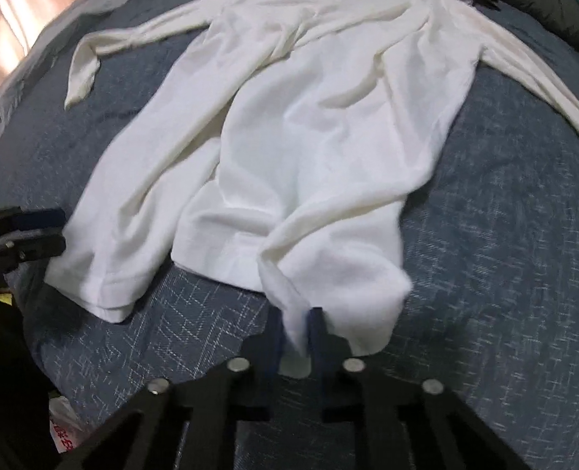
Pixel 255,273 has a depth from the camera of 13.7 cm.
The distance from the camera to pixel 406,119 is 16.2 cm.
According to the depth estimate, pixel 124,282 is 14.2 cm from the camera.
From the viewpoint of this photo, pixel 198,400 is 5.8 cm away.
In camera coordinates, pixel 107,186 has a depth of 17.9 cm.
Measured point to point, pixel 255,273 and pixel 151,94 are 23.8 cm apart.
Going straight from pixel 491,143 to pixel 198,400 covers 24.6 cm.
